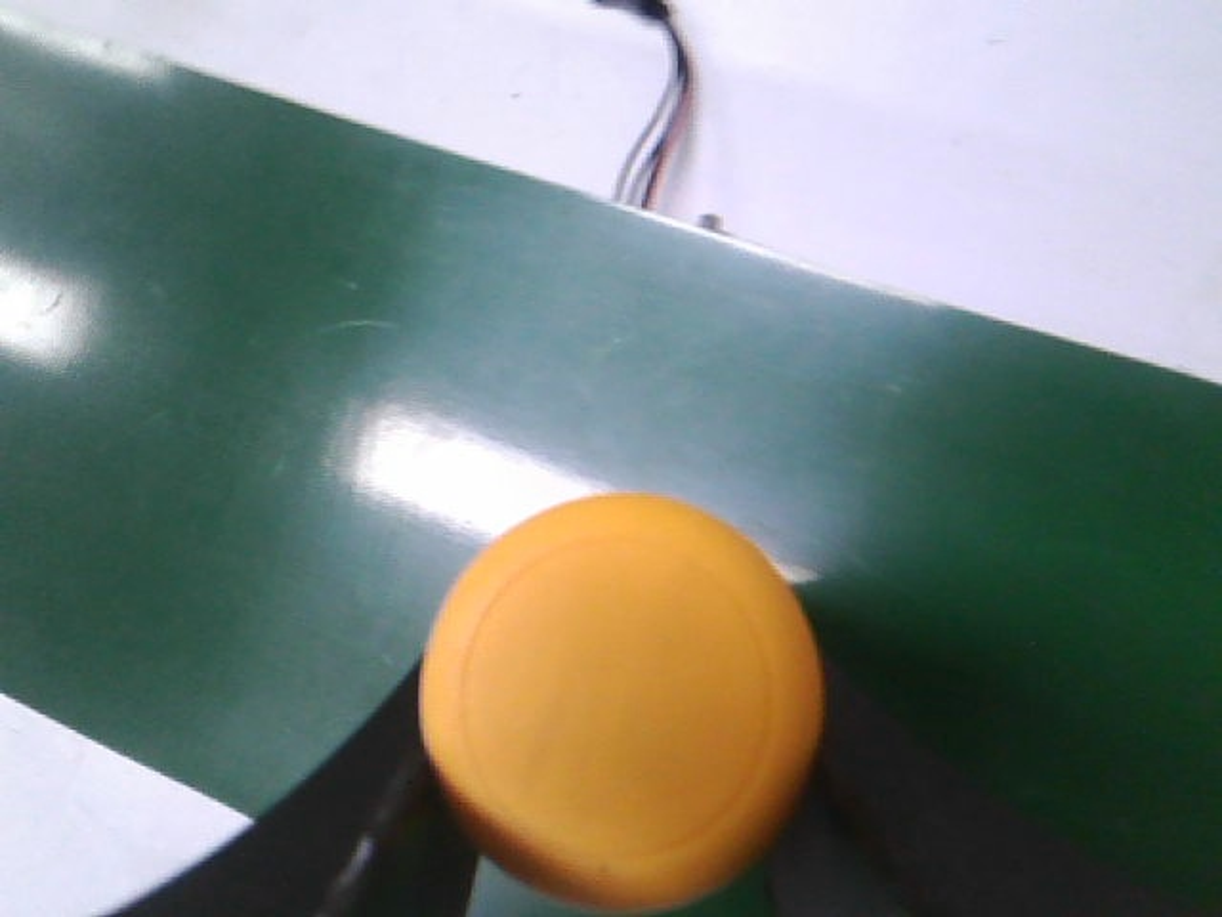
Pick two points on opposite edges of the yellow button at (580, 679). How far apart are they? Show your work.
Actual span ~ 3.5 cm
Endpoints: (442, 610), (800, 790)
Apparent span = sqrt((800 - 442)**2 + (790 - 610)**2) = 401 px
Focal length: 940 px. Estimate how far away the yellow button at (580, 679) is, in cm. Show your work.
Depth = focal length * actual span / apparent span = 940 * 3.5 / 401 = 8.2 cm
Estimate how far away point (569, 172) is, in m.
0.286
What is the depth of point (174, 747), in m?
0.201
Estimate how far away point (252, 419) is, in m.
0.211
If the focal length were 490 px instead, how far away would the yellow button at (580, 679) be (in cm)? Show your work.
Depth = focal length * actual span / apparent span = 490 * 3.5 / 401 = 4.3 cm
